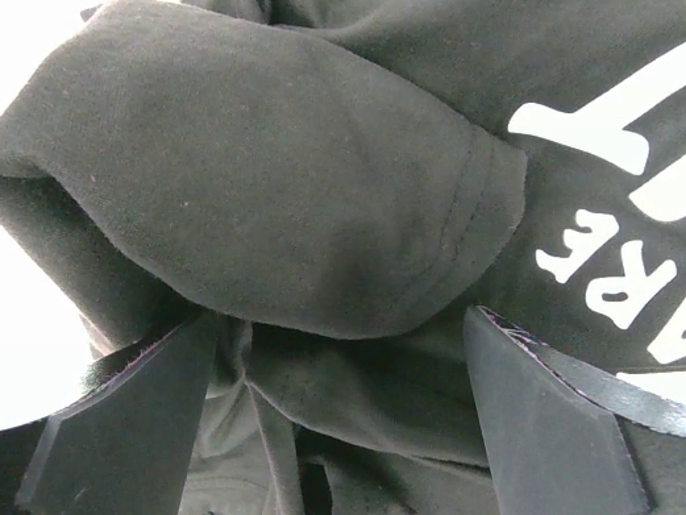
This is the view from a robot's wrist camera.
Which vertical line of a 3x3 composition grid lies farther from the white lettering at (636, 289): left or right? Left
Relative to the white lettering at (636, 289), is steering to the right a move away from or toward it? Toward
